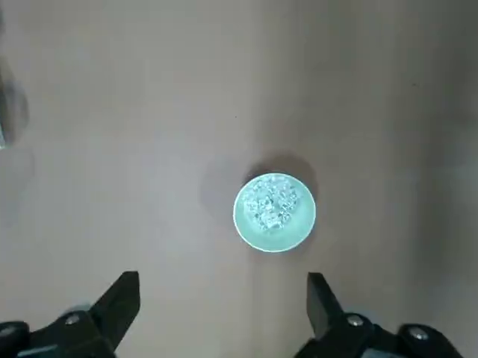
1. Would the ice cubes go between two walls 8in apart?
yes
